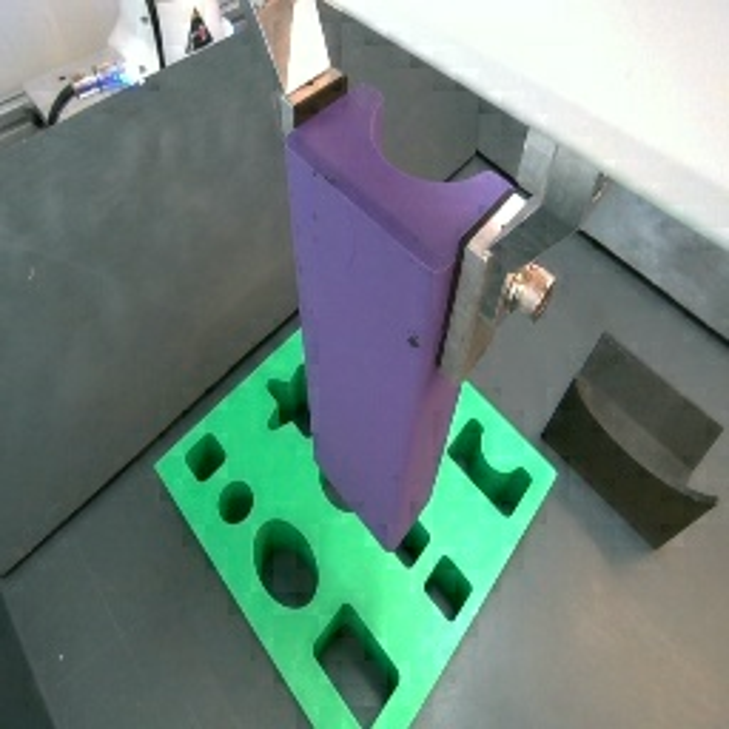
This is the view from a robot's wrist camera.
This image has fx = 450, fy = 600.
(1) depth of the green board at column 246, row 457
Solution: 34.8 centimeters
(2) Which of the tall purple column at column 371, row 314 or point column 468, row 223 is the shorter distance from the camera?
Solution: point column 468, row 223
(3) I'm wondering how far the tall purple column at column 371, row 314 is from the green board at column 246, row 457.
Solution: 23.8 centimeters
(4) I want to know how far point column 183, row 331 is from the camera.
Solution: 40.3 centimeters
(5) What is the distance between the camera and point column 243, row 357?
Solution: 45.2 centimeters
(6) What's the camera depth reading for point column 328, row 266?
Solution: 14.5 centimeters
